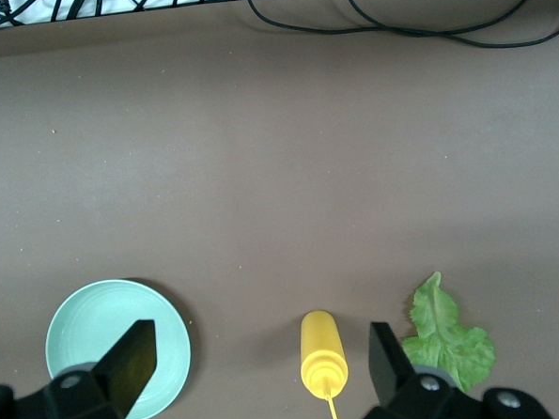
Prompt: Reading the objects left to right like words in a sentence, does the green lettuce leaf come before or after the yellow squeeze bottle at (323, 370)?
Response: after

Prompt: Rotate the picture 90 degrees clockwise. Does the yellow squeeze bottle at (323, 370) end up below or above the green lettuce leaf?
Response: above

